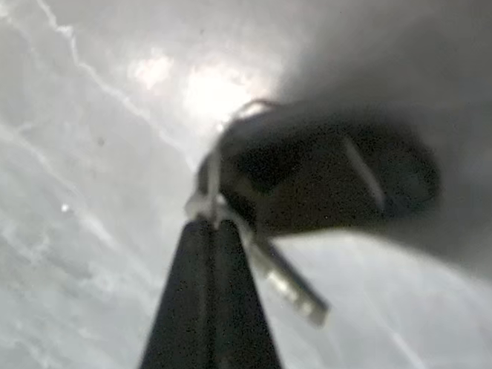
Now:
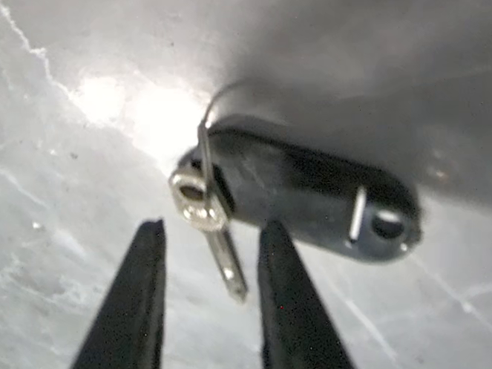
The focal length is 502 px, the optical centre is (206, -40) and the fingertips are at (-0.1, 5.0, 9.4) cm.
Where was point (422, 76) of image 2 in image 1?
out of view
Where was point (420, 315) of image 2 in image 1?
[482, 364]
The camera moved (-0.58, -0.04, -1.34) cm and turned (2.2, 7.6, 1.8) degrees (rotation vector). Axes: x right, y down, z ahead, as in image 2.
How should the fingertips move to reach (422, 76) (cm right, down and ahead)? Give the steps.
Same point in image 1: out of view, so can't triangulate
Estimated depth ≈ 9.6 cm
Right of the camera = (x − centre x) × depth ÷ focal length = (422 − 206) × 9.6 ÷ 502 = 4.1 cm
Down from the camera = (y − centre y) × depth ÷ focal length = (76 − (-40)) × 9.6 ÷ 502 = 2.2 cm
Offset = (right, down, depth) − fingertips = (4.1, 2.2, 9.6) − (-0.1, 5.0, 9.4) = (4.2, -2.8, 0.2) cm
Between the fingers? no
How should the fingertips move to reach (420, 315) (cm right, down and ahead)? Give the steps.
Same point in image 1: (482, 364)
Lens distortion: small
Corrected for the turn = (482, 364) rotated by (-2.2, -7.6, -1.8) degrees = (420, 362)
Parallax in y = 362 − 315 = 47 px
Pixels from centre = 362 − (-40) = 402 px
Depth = (focal length × move down − pixels from centre × move ahead) ÷ parallax = (502 × (-0.04) − 402 × (-1.34)) ÷ 47 = (-20.08 − (-538.68)) ÷ 47 = 518.6 ÷ 47 = 11.0 cm
Right of the camera ≈ 4.7 cm
Down from the camera ≈ 7.3 cm
Offset = (right, down, depth) − fingertips = (4.7, 7.3, 11.0) − (-0.1, 5.0, 9.4) = (4.8, 2.3, 1.6) cm
Between the fingers? no
